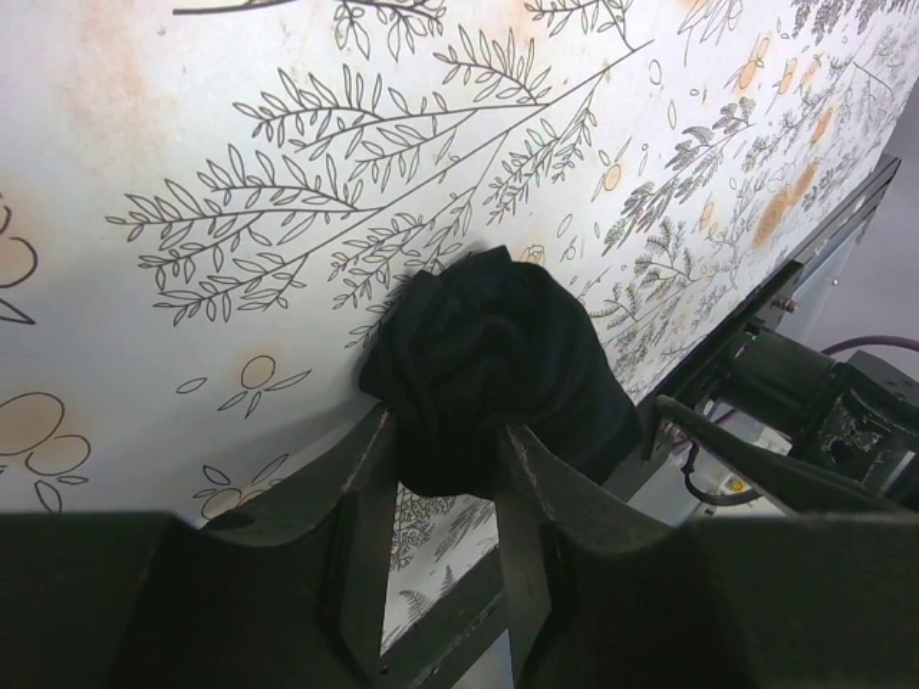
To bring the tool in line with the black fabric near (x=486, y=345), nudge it right.
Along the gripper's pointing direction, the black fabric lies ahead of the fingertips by 7 mm.
